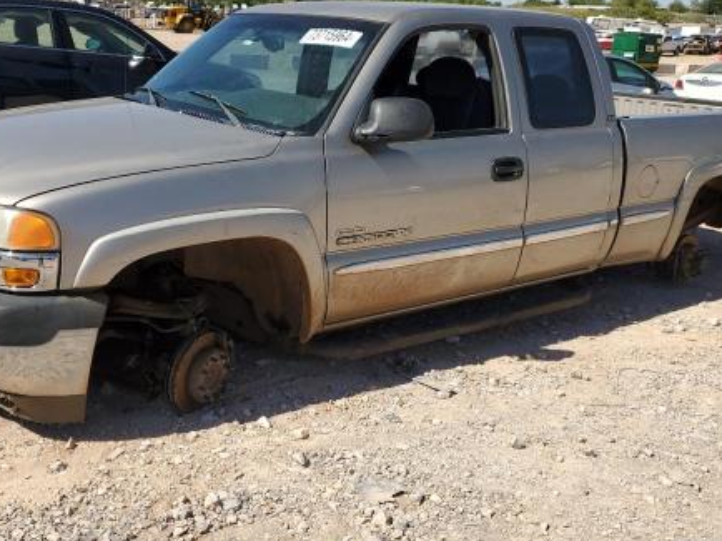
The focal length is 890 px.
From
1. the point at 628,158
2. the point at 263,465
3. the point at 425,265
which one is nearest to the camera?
the point at 263,465

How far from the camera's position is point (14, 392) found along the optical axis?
10.9 feet

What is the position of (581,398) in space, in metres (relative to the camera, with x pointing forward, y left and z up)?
(4.52, -1.10, -0.64)

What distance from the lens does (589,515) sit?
346 centimetres

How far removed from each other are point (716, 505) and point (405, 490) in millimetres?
1245

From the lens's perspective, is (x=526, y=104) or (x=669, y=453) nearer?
(x=669, y=453)

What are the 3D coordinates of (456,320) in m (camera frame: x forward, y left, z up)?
(5.24, -0.56, -0.29)

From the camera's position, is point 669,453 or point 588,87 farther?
point 588,87

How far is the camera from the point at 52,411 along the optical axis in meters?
3.42

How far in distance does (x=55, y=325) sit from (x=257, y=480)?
3.21 ft

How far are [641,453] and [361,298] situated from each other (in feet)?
4.64

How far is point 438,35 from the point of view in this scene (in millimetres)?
4564

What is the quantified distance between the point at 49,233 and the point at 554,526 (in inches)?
84.7

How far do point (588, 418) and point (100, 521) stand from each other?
232 centimetres

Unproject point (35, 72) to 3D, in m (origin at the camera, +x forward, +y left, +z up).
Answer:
(8.59, 3.22, 1.96)

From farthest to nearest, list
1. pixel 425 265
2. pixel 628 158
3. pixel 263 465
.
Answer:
pixel 628 158
pixel 425 265
pixel 263 465

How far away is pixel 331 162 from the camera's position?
391cm

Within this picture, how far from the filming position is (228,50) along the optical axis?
4.57m

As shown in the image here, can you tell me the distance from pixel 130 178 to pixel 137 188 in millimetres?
53

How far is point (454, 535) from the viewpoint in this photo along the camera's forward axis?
128 inches

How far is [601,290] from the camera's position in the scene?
6360 millimetres

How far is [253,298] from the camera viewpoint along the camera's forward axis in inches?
164

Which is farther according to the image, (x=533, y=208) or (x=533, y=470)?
(x=533, y=208)
